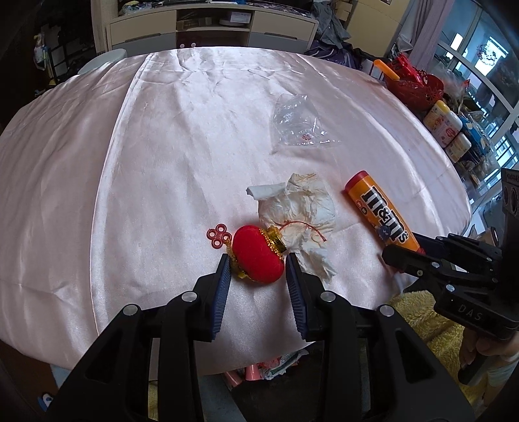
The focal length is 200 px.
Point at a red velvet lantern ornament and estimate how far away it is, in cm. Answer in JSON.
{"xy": [256, 256], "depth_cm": 10.1}
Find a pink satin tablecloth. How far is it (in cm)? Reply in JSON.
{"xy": [162, 162], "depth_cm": 15.4}
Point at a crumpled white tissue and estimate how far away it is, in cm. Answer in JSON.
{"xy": [301, 207], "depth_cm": 12.8}
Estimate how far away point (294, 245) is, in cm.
11.9
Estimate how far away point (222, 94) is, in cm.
22.2
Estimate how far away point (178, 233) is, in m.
0.129
